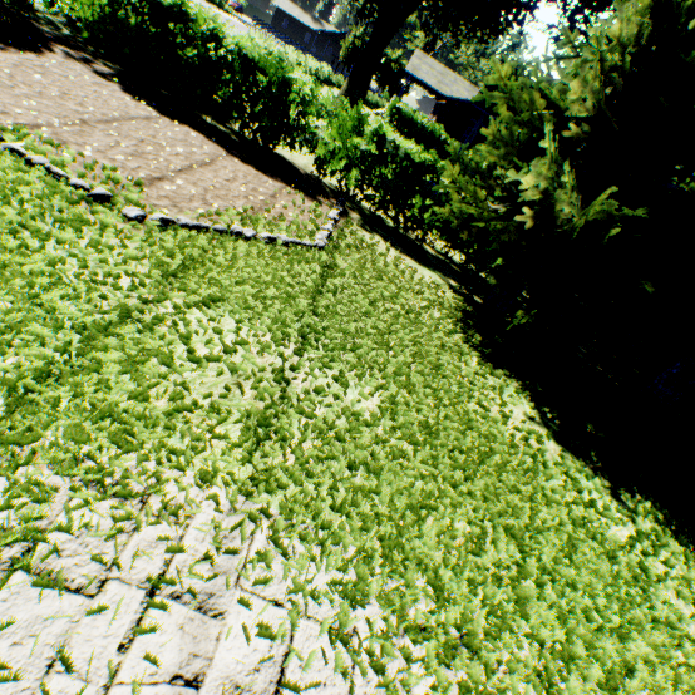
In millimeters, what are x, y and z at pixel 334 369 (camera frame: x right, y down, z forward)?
(-147, 221, 4234)

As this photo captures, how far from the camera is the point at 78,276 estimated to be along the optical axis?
3251mm

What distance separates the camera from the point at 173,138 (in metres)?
6.84

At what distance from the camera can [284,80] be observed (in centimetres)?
810

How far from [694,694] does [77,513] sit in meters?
4.74

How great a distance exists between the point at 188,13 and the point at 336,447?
9323 mm

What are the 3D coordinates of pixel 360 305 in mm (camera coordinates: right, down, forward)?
(172, -595, 5561)

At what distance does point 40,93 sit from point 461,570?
313 inches

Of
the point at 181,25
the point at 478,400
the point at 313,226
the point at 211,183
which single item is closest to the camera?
the point at 478,400

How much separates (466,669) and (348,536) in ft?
3.30

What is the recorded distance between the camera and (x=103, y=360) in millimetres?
2780

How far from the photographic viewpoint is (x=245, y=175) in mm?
7304

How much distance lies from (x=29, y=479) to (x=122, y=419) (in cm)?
59

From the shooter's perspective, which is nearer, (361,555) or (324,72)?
(361,555)

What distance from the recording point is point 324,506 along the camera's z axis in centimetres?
294

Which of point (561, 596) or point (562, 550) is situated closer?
point (561, 596)

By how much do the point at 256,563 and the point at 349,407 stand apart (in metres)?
1.65

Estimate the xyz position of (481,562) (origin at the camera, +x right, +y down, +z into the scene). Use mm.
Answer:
(1048, 1694, 3337)

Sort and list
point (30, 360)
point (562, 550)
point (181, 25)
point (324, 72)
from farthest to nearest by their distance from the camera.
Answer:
point (324, 72) > point (181, 25) > point (562, 550) > point (30, 360)

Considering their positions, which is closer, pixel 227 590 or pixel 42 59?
pixel 227 590

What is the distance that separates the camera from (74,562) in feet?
6.38

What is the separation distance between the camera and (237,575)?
2.31 m

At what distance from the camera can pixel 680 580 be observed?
453 centimetres
